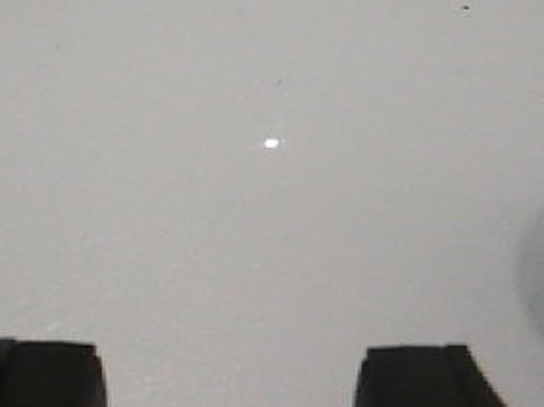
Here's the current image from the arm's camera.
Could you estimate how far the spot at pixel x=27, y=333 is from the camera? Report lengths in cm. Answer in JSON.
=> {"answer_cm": 46.9}
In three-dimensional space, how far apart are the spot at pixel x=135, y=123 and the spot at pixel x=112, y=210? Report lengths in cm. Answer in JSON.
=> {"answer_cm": 8.7}
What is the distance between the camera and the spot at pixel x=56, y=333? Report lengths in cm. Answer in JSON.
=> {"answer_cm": 46.8}
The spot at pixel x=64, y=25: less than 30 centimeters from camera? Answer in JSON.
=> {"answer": false}
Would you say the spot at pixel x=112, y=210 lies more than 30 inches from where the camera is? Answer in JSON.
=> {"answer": false}
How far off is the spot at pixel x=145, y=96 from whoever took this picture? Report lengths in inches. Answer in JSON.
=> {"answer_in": 24.8}
